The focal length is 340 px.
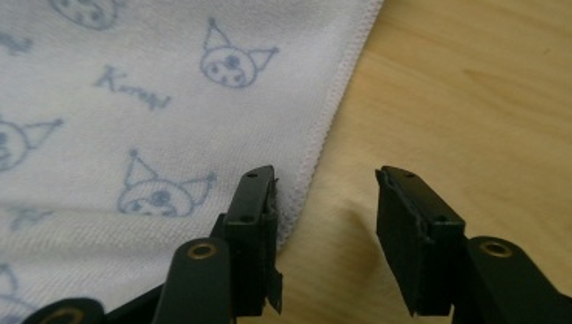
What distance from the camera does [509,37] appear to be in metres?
0.157

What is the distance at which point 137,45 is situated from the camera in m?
0.125

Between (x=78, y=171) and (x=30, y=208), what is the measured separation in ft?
0.049

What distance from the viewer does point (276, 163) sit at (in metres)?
0.103

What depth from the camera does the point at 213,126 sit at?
10.9cm

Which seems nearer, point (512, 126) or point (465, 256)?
point (465, 256)

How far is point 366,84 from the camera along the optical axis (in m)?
0.139

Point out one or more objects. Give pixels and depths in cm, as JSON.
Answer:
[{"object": "hem", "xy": [320, 148], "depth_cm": 12.3}]

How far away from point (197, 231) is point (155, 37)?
0.266 ft

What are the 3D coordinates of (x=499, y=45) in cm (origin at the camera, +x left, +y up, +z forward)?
(-10.0, 5.5, 15.5)

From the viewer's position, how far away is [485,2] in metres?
0.165

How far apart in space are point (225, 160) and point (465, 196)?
0.089m

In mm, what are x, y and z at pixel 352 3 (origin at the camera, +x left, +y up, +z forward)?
(-29, 68, 145)

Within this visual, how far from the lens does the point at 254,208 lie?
0.242 ft

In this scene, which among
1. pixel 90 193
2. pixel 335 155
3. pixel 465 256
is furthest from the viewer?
pixel 335 155

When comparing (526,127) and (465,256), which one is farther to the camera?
(526,127)

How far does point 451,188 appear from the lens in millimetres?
124

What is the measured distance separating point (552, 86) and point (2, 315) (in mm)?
212
